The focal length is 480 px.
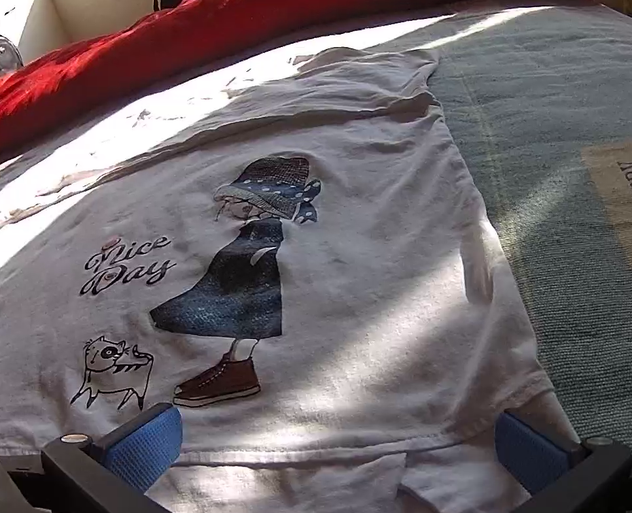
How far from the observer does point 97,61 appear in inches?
31.58

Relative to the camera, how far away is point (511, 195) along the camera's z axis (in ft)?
0.781

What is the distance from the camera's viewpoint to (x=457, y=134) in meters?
0.304

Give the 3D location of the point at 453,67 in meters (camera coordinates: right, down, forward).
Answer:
(0.125, -0.178, 0.418)

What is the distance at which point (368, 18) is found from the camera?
70.8 centimetres

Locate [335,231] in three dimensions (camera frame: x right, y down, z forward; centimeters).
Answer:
(1.0, -1.3, 25.3)

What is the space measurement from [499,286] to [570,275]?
33mm

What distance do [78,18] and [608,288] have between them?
3.000 metres

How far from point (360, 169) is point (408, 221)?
68 mm

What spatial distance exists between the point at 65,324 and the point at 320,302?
0.499ft

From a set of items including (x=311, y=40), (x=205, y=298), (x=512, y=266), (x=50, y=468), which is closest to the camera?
(x=50, y=468)

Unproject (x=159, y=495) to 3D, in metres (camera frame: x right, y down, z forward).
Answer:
(-0.059, 0.087, 0.158)

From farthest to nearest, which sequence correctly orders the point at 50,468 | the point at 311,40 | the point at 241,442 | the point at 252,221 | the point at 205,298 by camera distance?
the point at 311,40 > the point at 252,221 > the point at 205,298 > the point at 241,442 > the point at 50,468

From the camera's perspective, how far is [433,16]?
0.632 metres

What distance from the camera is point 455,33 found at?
1.728ft

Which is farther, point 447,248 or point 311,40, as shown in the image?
point 311,40

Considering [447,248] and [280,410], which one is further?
[447,248]

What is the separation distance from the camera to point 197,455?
167 mm

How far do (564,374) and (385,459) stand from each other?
6.9 cm

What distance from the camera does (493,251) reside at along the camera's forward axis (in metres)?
0.204

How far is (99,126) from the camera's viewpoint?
0.667m

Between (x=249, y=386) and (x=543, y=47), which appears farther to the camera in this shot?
(x=543, y=47)

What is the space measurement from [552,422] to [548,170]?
15.9 cm
